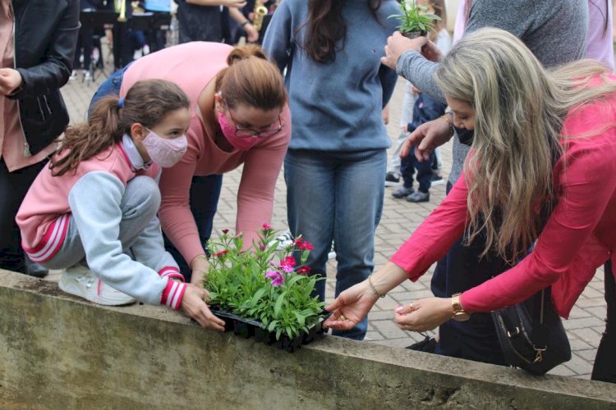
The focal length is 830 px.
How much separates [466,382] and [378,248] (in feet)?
9.96

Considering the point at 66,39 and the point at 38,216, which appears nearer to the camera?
the point at 38,216

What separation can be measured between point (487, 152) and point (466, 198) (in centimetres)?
37

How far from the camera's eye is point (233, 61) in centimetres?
312

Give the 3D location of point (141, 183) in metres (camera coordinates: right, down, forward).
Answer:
(-0.59, -0.08, 2.93)

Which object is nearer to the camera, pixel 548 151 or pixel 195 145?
pixel 548 151

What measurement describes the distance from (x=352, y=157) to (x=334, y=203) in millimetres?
242

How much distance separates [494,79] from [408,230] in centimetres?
395

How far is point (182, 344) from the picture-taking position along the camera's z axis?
9.62ft

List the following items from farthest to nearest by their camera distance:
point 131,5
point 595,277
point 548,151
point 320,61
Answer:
point 131,5, point 595,277, point 320,61, point 548,151

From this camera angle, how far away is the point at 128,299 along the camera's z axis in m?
3.00

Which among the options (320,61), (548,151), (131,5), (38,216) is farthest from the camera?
(131,5)

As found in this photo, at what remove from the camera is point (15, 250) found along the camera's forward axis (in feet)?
12.6

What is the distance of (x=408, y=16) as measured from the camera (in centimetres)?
331

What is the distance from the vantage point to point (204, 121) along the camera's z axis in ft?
10.2

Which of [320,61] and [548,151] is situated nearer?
[548,151]

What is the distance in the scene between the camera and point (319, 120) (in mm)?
3602

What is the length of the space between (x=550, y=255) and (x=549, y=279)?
84 mm

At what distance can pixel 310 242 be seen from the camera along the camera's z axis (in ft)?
12.2

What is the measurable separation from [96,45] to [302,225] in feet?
35.0

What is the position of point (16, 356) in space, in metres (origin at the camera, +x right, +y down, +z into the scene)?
(-1.11, 0.58, 3.16)

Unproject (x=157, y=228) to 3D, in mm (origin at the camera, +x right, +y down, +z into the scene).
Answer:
(-584, 91, 3205)

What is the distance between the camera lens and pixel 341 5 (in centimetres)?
352
